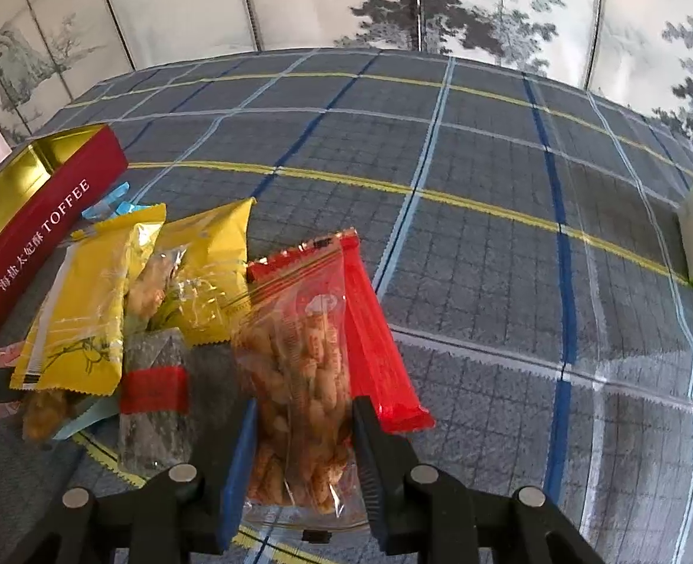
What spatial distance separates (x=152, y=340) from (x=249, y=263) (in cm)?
7.5

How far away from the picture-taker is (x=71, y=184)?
0.770ft

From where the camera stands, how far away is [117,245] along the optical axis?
144 mm

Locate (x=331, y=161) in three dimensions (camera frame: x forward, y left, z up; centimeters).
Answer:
(26.3, 1.0, 9.1)

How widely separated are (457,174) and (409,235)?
0.078 meters

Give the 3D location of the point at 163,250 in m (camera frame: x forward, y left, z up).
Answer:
(0.182, 0.101, 0.019)

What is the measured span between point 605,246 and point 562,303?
7.5cm

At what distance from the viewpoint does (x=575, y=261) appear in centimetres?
19.4

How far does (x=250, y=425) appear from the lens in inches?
3.73

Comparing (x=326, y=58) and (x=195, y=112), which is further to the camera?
(x=326, y=58)

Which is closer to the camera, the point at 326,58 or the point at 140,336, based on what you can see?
the point at 140,336

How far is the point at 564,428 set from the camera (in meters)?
0.133

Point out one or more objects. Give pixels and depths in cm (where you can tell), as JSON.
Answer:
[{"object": "clear peanut bag", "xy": [303, 372]}, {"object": "plaid tablecloth", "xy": [486, 254], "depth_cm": 19.9}]

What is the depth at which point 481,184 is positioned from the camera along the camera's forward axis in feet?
0.791

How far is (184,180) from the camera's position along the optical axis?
265 millimetres

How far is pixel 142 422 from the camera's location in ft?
0.359

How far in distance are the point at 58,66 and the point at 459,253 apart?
177.3 cm

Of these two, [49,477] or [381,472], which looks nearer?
[381,472]
